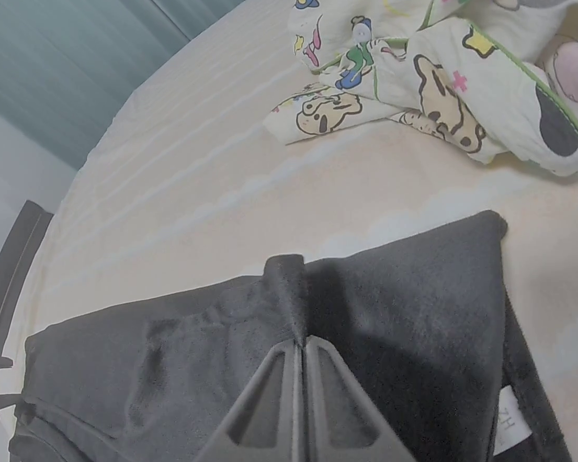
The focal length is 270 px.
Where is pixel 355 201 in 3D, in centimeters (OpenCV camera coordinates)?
(3.7, -1.6, 14.8)

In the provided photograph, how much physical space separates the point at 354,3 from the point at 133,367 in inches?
11.84

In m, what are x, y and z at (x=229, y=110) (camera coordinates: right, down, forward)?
(-0.072, -0.144, 0.305)

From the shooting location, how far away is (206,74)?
46.6cm

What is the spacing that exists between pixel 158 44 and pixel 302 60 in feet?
4.96

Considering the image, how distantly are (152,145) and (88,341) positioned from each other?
0.32 meters

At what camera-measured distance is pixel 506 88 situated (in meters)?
0.08

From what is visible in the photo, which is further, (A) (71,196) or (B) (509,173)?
(A) (71,196)

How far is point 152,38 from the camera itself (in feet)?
3.89

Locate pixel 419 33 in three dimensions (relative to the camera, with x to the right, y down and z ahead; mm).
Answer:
(62, -92, 99)

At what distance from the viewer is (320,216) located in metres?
0.16

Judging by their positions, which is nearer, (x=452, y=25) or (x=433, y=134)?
(x=452, y=25)

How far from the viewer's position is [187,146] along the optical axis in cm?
32.3

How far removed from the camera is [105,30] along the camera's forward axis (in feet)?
3.61

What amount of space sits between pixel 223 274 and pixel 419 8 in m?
0.20

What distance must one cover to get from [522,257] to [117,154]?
70.7 centimetres

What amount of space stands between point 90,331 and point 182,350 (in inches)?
6.34

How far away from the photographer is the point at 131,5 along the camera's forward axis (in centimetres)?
101.3

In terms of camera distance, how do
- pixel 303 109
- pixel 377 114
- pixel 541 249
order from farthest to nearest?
pixel 303 109 → pixel 377 114 → pixel 541 249

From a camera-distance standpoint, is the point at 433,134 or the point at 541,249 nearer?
the point at 541,249

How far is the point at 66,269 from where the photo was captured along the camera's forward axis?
1.339ft

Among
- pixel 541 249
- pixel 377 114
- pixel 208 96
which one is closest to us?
pixel 541 249

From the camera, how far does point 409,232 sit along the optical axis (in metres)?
0.12
